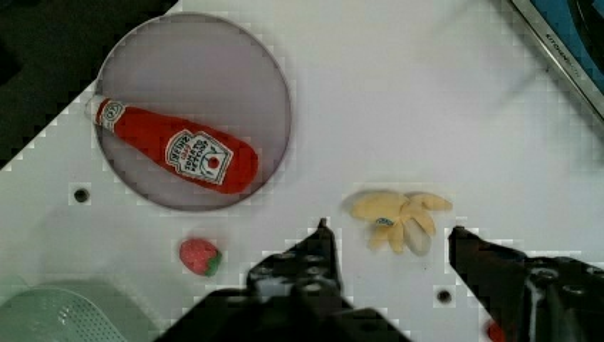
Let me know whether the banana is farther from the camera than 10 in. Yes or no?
Yes.

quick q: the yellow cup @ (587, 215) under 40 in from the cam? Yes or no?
Not in view.

